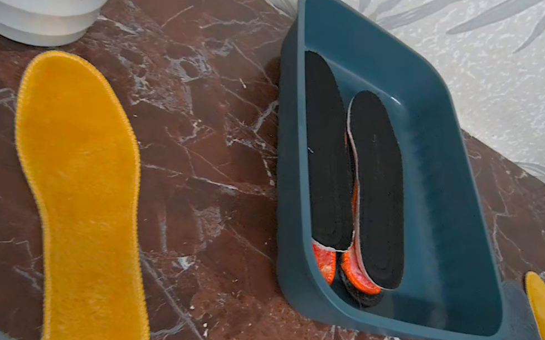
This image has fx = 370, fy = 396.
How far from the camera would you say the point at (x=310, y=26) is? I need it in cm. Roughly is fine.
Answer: 46
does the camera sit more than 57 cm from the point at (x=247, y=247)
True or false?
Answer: False
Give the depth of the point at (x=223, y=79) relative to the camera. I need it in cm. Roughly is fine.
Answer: 40
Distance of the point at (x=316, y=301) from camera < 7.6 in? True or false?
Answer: False
